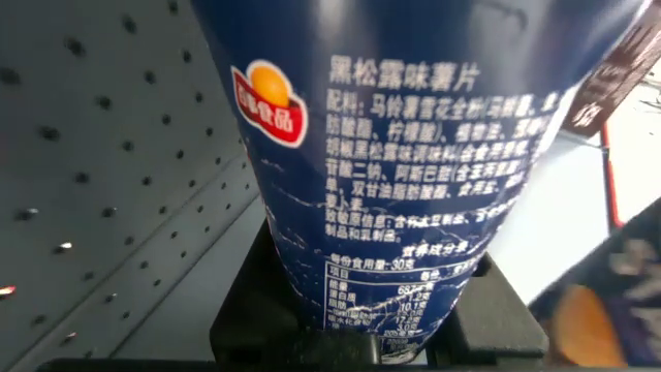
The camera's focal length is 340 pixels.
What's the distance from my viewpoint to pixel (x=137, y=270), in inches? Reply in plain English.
From the lens, pixel (x=137, y=270) is about 7.6 in away.
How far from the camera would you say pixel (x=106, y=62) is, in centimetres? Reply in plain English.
Looking through the camera, pixel (x=106, y=62) is about 13.8 cm away.
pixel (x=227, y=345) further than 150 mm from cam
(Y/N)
N
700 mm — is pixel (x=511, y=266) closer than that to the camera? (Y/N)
Y
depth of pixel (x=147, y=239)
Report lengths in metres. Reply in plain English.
Measured from the camera, pixel (x=147, y=239) is 0.192 m away.
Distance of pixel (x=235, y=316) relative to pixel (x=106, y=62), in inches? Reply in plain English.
The actual distance between pixel (x=106, y=62) and pixel (x=235, y=316) is close to 5.0 in.
